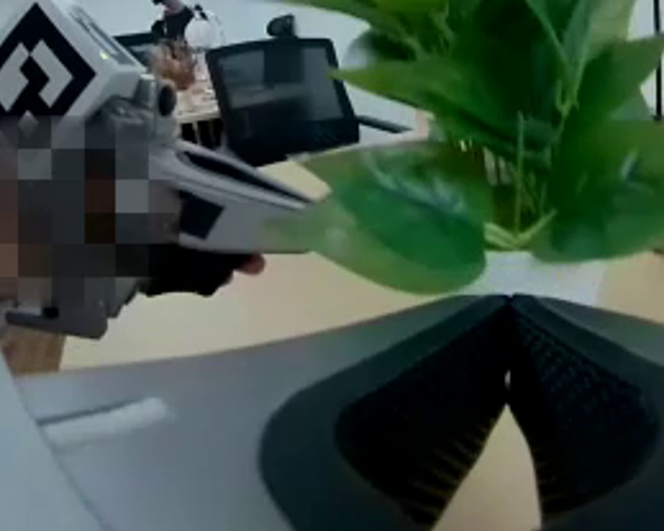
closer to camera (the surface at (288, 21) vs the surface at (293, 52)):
The surface at (293, 52).
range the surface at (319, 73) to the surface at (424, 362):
1.34 meters.
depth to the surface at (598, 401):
0.07 meters.
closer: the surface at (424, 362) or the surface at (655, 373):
The surface at (655, 373).
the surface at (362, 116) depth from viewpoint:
1.31 meters.
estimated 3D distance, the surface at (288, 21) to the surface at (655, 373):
2.90 meters.
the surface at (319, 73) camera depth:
1.26 meters.
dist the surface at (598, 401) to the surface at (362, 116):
1.35 meters.
